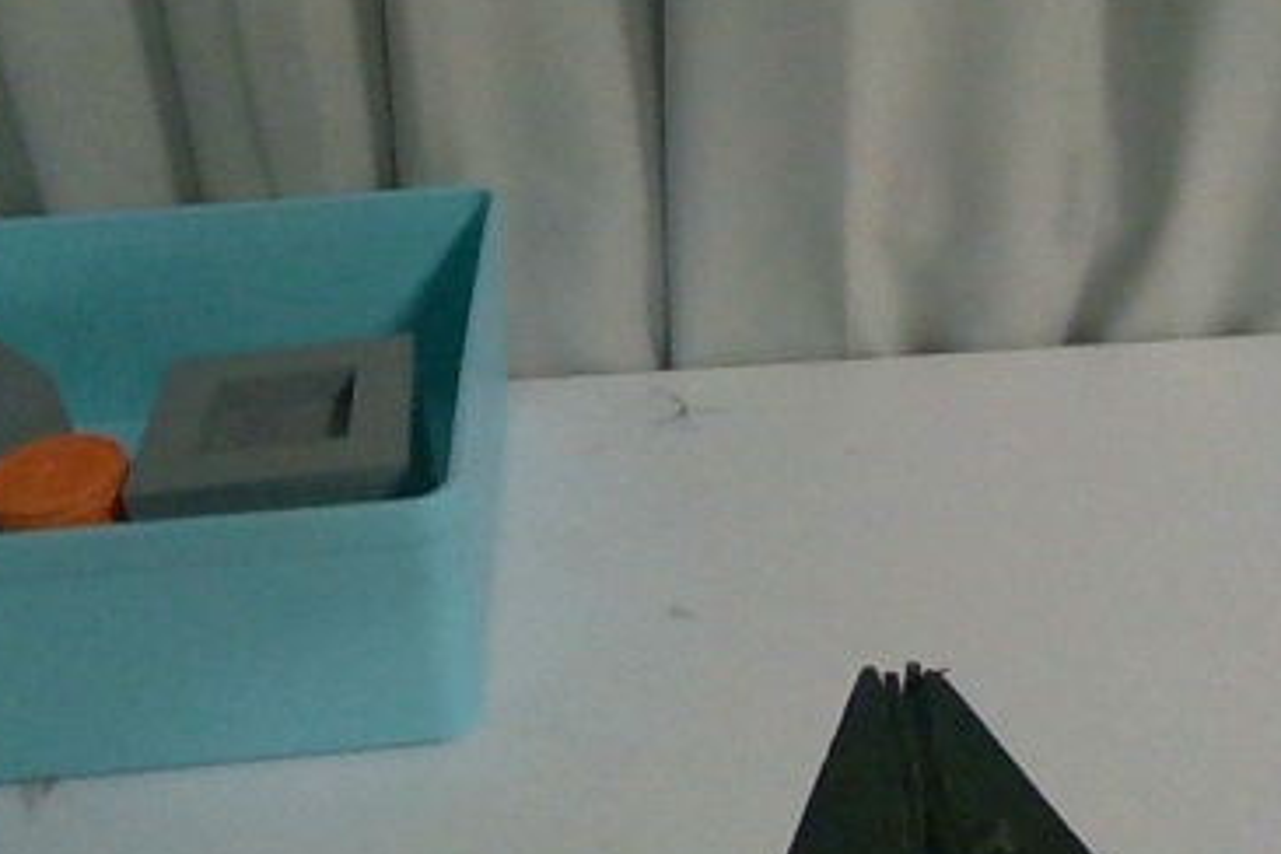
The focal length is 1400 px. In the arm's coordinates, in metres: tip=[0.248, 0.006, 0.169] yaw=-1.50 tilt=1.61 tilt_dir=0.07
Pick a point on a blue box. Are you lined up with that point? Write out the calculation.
Blue box: at (5, 677)
Where the gripper would land if lowered vertically: below the picture
Offset right in the picture ≈ -0.235 m
Offset up in the picture ≈ 0.251 m
Picture right, in the arm's axes = (cos(yaw), sin(yaw)) = (cos(-1.50), sin(-1.50)) = (0.071, -0.997)
Picture up, in the arm's axes = (-sin(yaw), cos(yaw)) = (0.997, 0.071)
Move = offset right × picture right + offset up × picture up = -0.235 × (0.071, -0.997) + 0.251 × (0.997, 0.071) = (0.234, 0.252) m
New position = tip + move = (0.248, 0.006) + (0.234, 0.252) = (0.482, 0.258) m
Length of the move = √(0.234² + 0.252²) = 0.344 m
Lined up (within 0.02 m)? 0.344 ≥ 0.02, so no
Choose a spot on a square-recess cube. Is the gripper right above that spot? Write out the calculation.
Square-recess cube: at (285, 425)
Where the gripper would land if lowered vertically: below the picture
Offset right in the picture ≈ -0.168 m
Offset up in the picture ≈ 0.340 m
Picture right, in the arm's axes = (cos(yaw), sin(yaw)) = (cos(-1.50), sin(-1.50)) = (0.071, -0.997)
Picture up, in the arm's axes = (-sin(yaw), cos(yaw)) = (0.997, 0.071)
Move = offset right × picture right + offset up × picture up = -0.168 × (0.071, -0.997) + 0.340 × (0.997, 0.071) = (0.327, 0.192) m
New position = tip + move = (0.248, 0.006) + (0.327, 0.192) = (0.575, 0.198) m
Length of the move = √(0.327² + 0.192²) = 0.379 m
Lined up (within 0.02 m)? 0.379 ≥ 0.02, so no
